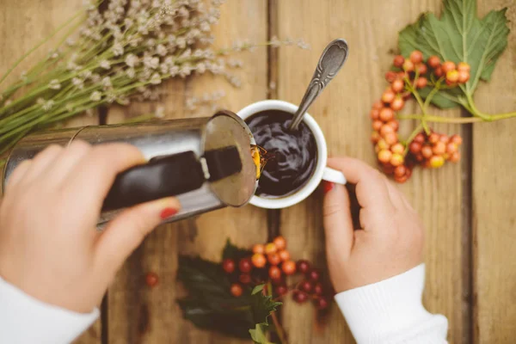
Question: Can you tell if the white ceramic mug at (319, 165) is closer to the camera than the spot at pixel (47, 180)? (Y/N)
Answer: N

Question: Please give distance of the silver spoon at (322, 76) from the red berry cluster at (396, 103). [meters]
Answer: 0.087 m

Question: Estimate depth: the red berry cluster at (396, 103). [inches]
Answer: 21.3 in

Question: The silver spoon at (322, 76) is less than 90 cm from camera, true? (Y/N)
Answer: Y

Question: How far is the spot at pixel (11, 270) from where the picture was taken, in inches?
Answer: 15.1 in

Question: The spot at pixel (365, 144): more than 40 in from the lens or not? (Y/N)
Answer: N

